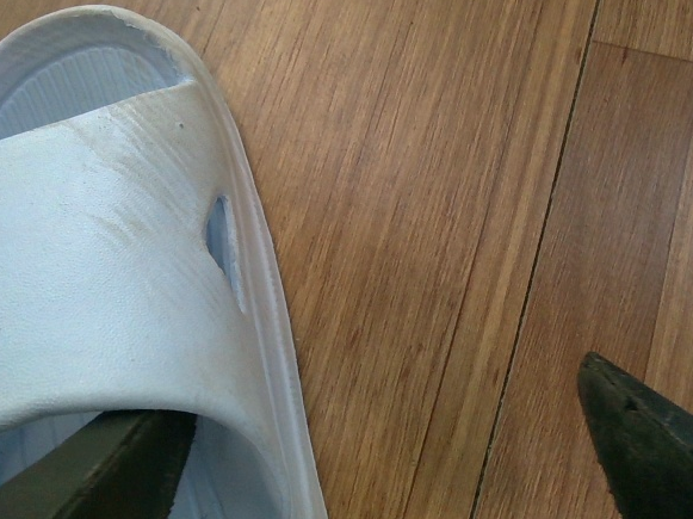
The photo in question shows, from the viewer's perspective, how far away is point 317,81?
157 millimetres

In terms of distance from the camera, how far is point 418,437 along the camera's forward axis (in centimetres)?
13.1

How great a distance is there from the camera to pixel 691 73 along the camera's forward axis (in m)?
0.149

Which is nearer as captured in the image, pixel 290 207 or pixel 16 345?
pixel 16 345

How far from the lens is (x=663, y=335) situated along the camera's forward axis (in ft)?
0.436

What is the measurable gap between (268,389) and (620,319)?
101 mm

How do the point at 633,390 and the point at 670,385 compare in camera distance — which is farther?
the point at 670,385

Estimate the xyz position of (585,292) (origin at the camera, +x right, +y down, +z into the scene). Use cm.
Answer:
(6.9, 1.0, 13.6)

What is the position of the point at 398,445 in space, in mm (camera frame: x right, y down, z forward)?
(15, 52, 131)

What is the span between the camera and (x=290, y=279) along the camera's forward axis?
14.2cm

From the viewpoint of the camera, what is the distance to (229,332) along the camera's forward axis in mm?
95

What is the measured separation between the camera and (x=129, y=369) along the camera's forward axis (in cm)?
7.6

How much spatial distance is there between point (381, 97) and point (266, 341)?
86 millimetres

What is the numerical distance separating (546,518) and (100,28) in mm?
192

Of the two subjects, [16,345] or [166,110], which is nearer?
[16,345]

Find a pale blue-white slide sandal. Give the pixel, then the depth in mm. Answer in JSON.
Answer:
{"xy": [101, 241], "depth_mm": 84}

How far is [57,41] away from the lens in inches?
5.77

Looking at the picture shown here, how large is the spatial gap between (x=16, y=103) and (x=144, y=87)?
0.042 m
